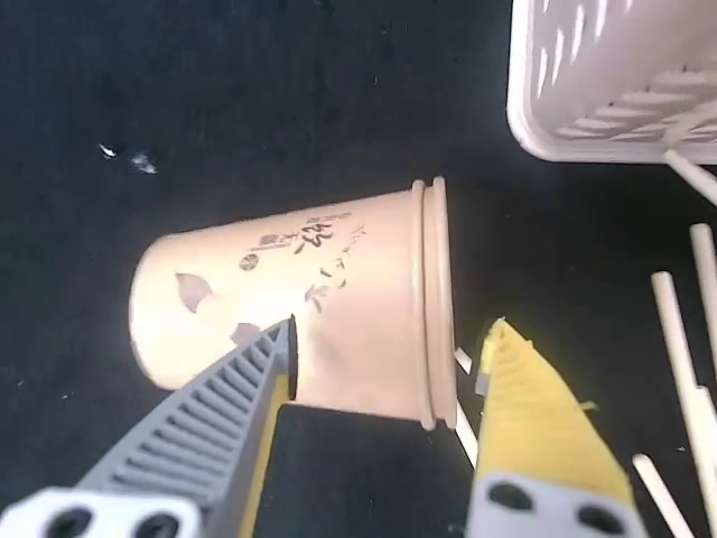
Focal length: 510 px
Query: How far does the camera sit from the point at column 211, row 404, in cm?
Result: I'd estimate 10 cm.
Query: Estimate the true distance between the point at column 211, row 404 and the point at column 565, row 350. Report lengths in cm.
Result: The distance is about 14 cm.
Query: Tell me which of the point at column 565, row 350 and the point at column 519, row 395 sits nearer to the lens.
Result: That's the point at column 519, row 395.
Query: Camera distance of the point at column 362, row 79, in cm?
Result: 19 cm, roughly.
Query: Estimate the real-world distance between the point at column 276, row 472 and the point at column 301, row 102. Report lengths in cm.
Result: Around 14 cm.
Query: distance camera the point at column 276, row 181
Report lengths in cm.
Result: About 20 cm from the camera.
